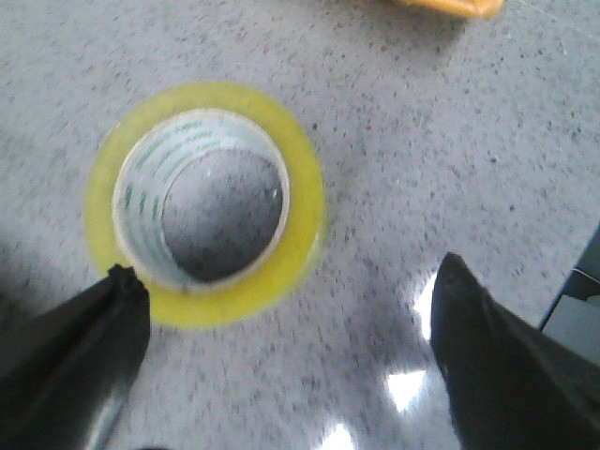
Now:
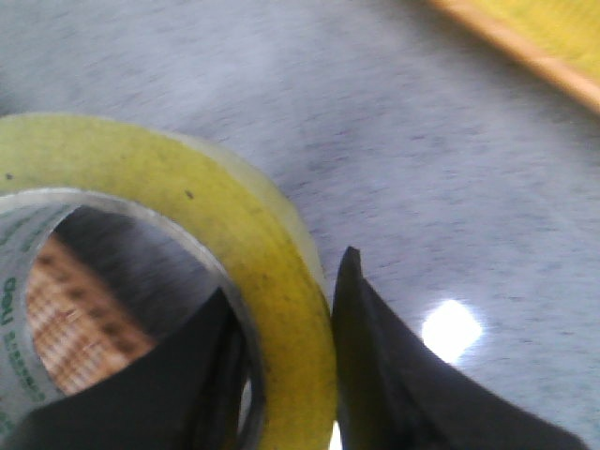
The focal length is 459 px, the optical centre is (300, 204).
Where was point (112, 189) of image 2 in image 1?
moved
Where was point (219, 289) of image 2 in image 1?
on the gripper
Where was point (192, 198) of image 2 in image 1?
moved
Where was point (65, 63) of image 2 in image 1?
out of view
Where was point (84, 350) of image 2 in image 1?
out of view
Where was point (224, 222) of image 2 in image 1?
moved
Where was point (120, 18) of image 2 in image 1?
out of view
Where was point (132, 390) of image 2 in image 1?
on the gripper
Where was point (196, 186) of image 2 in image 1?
moved
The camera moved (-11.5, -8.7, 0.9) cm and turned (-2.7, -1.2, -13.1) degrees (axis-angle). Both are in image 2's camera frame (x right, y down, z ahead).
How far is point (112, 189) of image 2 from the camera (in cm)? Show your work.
Same point in image 1: it moved, so can't triangulate
Depth ≈ 8.8 cm
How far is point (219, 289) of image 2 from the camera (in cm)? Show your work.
Same point in image 1: it moves with the camera, so can't triangulate
Depth ≈ 10.6 cm
